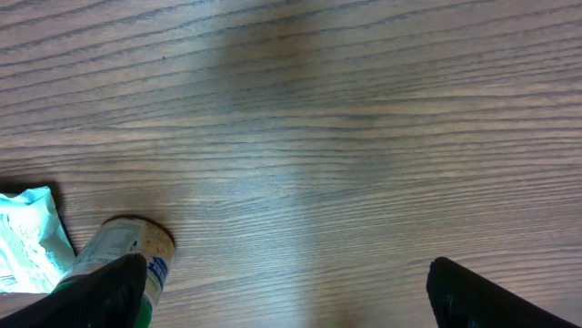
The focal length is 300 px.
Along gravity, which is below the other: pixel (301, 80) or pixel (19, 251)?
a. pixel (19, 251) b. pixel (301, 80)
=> b
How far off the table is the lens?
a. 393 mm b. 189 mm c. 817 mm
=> b
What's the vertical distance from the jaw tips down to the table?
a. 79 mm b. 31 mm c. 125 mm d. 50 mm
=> c
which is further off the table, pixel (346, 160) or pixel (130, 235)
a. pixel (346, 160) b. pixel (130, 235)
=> b
